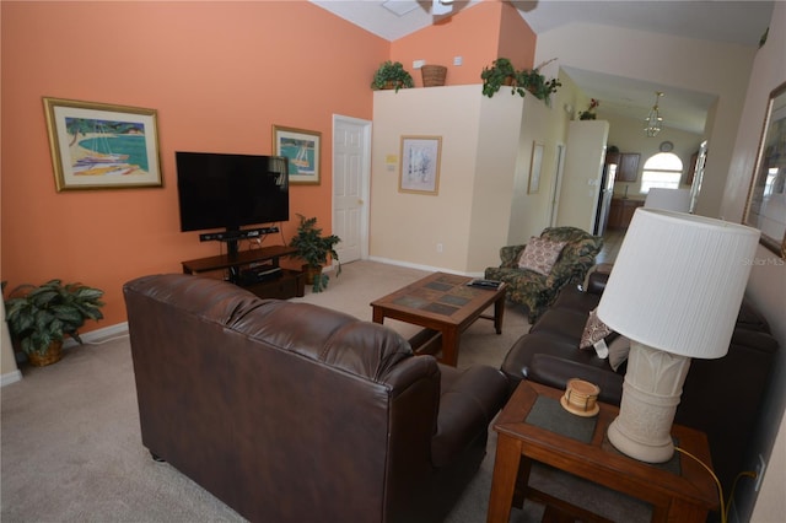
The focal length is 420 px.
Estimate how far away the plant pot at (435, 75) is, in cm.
541.4
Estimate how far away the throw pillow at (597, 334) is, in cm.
211.8
